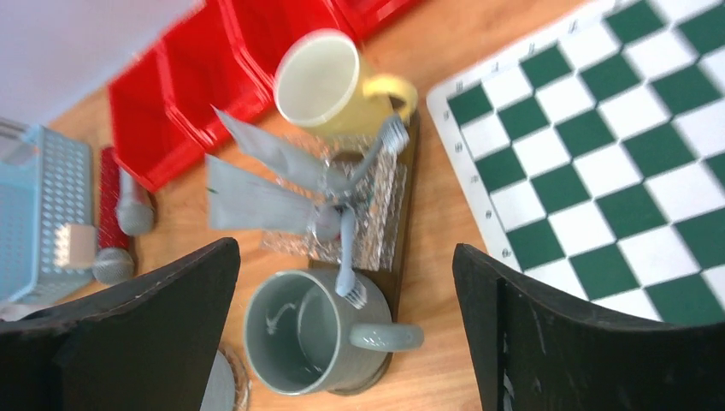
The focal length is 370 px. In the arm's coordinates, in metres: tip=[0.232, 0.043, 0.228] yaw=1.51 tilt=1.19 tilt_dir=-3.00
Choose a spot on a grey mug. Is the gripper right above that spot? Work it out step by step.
Grey mug: pixel (318, 342)
Spot straight below the gripper: (458, 278)
Offset right in the picture ~ -0.128 m
Offset up in the picture ~ -0.058 m
Picture right, in the arm's axes = (cos(yaw), sin(yaw)) = (cos(1.51), sin(1.51)) = (0.061, 0.998)
Picture up, in the arm's axes = (-sin(yaw), cos(yaw)) = (-0.998, 0.061)
Move = offset right * picture right + offset up * picture up = -0.128 * (0.061, 0.998) + (-0.058) * (-0.998, 0.061) = (0.050, -0.131) m
Target = tip + move = (0.232, 0.043) + (0.050, -0.131) = (0.282, -0.088) m
Length of the move = sqrt(0.050**2 + (-0.131)**2) = 0.140 m
Lined up (within 0.02 m)? 0.140 >= 0.02, so no
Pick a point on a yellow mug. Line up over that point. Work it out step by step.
Yellow mug: pixel (350, 100)
Spot straight below the gripper: (458, 278)
Offset right in the picture ~ -0.044 m
Offset up in the picture ~ 0.126 m
Picture right, in the arm's axes = (cos(yaw), sin(yaw)) = (cos(1.51), sin(1.51)) = (0.061, 0.998)
Picture up, in the arm's axes = (-sin(yaw), cos(yaw)) = (-0.998, 0.061)
Move = offset right * picture right + offset up * picture up = -0.044 * (0.061, 0.998) + 0.126 * (-0.998, 0.061) = (-0.128, -0.036) m
Target = tip + move = (0.232, 0.043) + (-0.128, -0.036) = (0.104, 0.007) m
Length of the move = sqrt((-0.128)**2 + (-0.036)**2) = 0.133 m
Lined up to begin with (within 0.02 m)? 0.133 >= 0.02, so no
